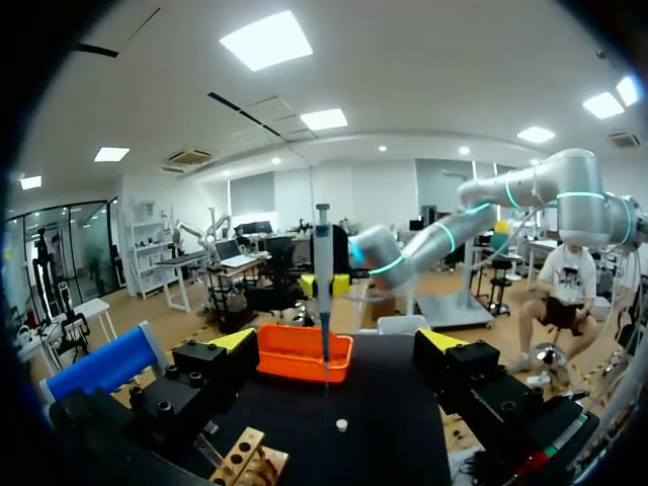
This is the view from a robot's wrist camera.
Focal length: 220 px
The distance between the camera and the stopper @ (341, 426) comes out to 0.33 metres.
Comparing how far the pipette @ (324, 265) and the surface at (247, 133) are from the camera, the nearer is the pipette @ (324, 265).
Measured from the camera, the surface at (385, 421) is 0.35 metres away.
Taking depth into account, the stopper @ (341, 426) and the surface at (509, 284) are 2.60 metres apart.
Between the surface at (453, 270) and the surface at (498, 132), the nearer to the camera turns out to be the surface at (498, 132).
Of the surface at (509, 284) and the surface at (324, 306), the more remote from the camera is the surface at (509, 284).
